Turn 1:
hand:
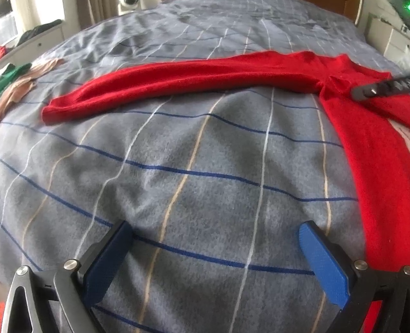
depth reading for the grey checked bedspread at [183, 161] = 12.6 cm.
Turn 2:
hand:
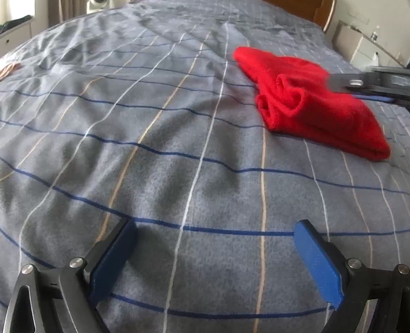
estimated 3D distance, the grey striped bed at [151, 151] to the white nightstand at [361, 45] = 179.9 cm.
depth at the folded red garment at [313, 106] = 16.1 cm.
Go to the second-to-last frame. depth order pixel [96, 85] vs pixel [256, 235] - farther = Pixel [96, 85].
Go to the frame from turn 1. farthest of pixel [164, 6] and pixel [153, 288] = Pixel [164, 6].
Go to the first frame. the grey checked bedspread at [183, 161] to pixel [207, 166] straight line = 1.6 cm.
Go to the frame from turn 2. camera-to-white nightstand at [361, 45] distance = 99.1 cm.
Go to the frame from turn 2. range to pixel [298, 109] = 16.4 cm.
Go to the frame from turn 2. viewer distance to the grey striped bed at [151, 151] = 13.6 cm.
